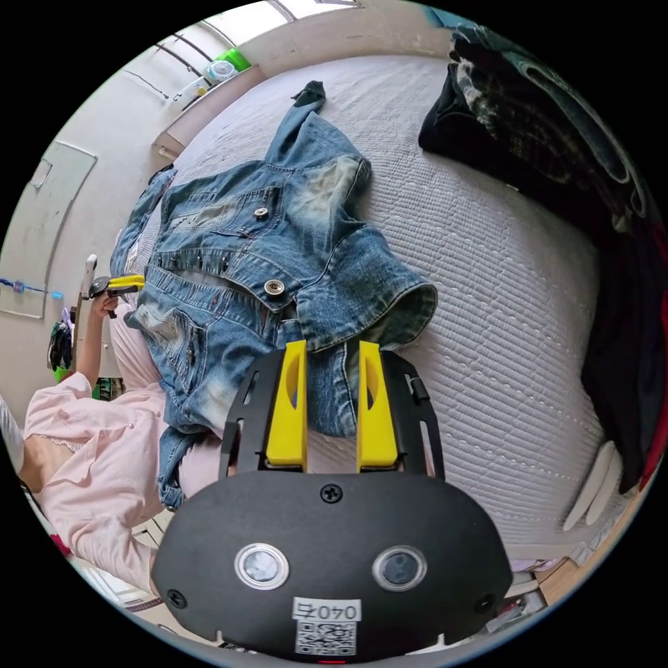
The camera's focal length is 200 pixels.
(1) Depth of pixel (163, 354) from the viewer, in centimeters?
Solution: 28.5 centimeters
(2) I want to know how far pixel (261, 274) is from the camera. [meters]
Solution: 0.208 meters
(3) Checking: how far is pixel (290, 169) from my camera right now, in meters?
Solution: 0.239 meters
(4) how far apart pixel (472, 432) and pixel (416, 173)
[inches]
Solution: 12.9 inches
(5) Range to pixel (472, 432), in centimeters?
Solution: 15.1 centimeters
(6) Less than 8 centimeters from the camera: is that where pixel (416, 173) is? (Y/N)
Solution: N
